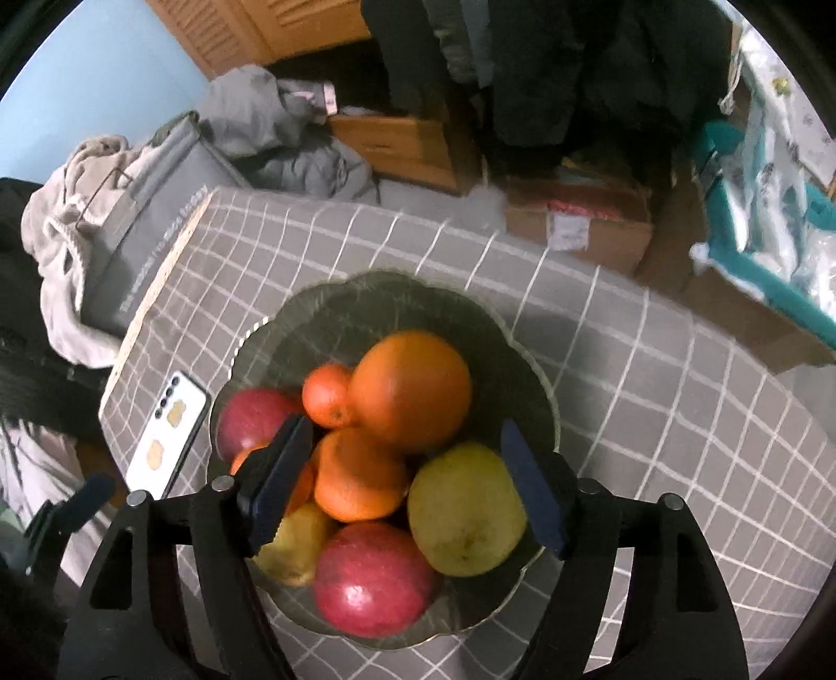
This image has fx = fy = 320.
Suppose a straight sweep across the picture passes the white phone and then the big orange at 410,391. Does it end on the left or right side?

right

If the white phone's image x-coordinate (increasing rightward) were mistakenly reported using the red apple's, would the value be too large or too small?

too large

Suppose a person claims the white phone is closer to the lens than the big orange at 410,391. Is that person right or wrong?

wrong

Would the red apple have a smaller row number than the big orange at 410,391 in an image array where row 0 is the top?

no

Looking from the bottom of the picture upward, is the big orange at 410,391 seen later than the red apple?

yes

